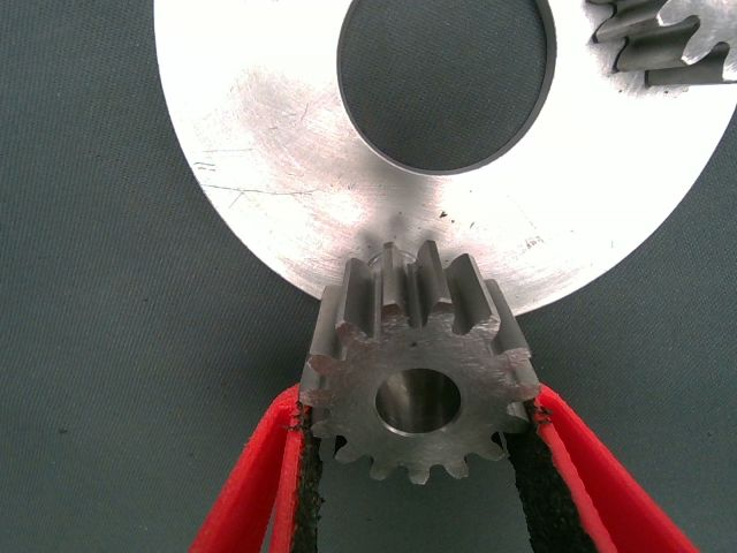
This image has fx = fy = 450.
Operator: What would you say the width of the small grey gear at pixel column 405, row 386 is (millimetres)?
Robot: I'd put it at 38mm.
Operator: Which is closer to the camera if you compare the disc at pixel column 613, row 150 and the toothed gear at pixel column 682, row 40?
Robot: The toothed gear is nearer the lens.
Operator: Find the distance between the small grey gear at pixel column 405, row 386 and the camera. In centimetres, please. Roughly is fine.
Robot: The depth is 8cm.
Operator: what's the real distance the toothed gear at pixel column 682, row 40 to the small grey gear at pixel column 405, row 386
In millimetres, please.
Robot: Around 78mm, point to point.
